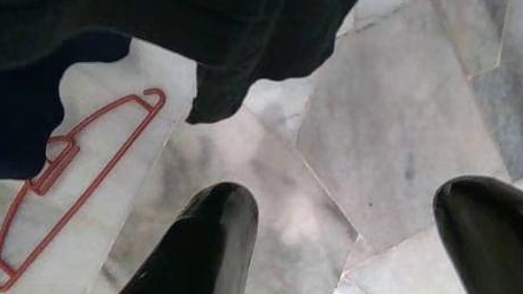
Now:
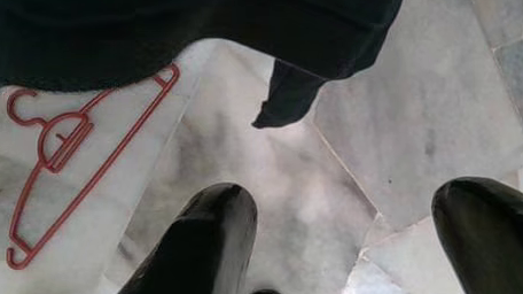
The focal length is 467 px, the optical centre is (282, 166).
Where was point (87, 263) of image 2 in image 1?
[70, 285]
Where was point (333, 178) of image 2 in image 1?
[314, 201]
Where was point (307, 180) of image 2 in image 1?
[290, 203]
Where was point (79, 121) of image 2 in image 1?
[66, 144]
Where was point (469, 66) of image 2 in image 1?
[446, 92]
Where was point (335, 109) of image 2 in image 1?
[317, 134]
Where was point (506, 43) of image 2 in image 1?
[481, 70]
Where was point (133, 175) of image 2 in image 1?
[118, 197]
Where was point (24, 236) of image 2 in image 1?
[8, 258]
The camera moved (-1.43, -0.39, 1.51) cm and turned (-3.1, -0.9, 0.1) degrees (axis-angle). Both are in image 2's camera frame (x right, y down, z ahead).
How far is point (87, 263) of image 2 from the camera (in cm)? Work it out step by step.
In image 1: (70, 285)
Lens distortion: small
Without the rotation = (70, 285) rotated by (3.1, 0.9, -0.1) degrees = (81, 258)
Disparity in x = 81 - 87 = -6 px, too small to triangulate
Depth by eye ~ 64.8 cm
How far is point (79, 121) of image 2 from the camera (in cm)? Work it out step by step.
In image 1: (66, 144)
Lens distortion: small
Without the rotation = (66, 144) rotated by (3.1, 0.9, -0.1) degrees = (74, 119)
Disparity in x = 74 - 79 = -5 px, too small to triangulate
Depth by eye ~ 66.8 cm
